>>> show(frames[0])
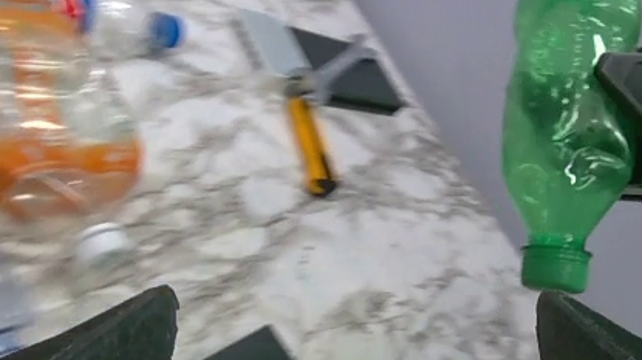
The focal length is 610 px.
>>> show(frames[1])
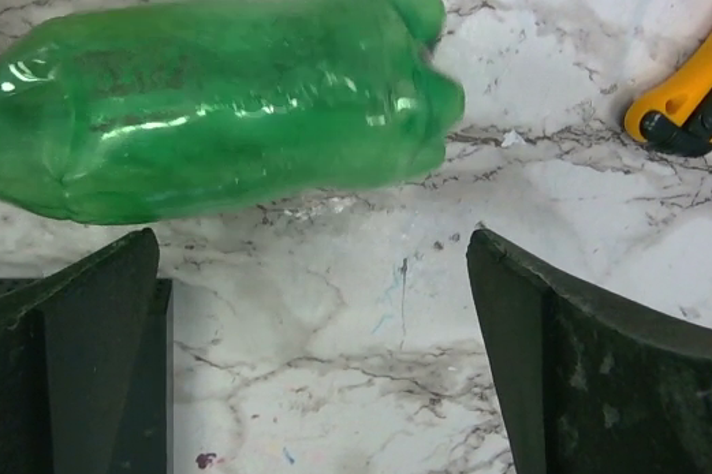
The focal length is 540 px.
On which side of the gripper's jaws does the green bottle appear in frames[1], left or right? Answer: left
